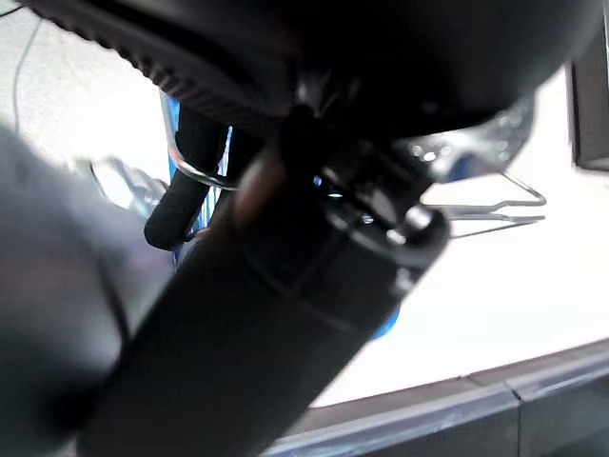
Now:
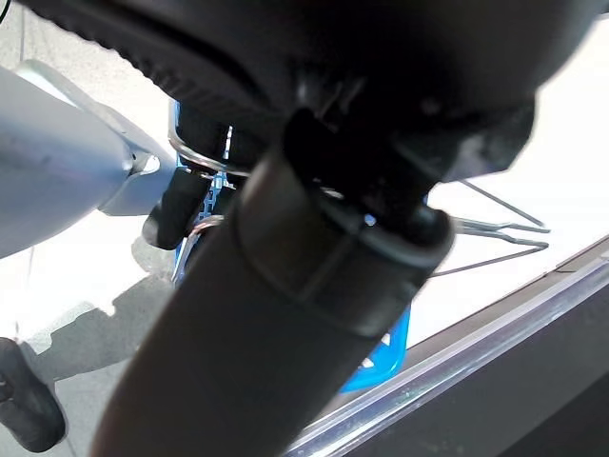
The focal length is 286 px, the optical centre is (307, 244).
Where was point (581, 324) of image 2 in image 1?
[464, 439]
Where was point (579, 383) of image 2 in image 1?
out of view
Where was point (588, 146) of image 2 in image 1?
[534, 280]
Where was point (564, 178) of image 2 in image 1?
[503, 301]
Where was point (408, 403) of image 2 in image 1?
out of view
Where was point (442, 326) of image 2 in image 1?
[353, 397]
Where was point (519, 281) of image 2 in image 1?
[432, 378]
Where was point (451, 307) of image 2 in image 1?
[367, 383]
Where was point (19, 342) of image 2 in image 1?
out of view
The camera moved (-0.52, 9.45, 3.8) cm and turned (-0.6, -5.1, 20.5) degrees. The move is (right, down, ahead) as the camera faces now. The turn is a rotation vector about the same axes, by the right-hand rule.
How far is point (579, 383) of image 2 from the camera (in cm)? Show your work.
Match in image 1: out of view, so can't triangulate
Depth by eye ~ 47.0 cm
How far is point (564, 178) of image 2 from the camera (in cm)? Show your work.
Match in image 1: (503, 301)
Lens distortion: small
Corrected for the turn = (503, 301) rotated by (0.6, 5.1, -20.5) degrees = (550, 220)
Shift in y = 220 - 178 = 42 px
Pixels from centre = 220 - 244 = -24 px
Depth = (focal length * move down - pixels from centre * move ahead) / shift = (286 * 9.45 - (-24) * 3.8) / 42 = (2702.7 - (-91.2)) / 42 = 2793.9 / 42 = 66.5 cm
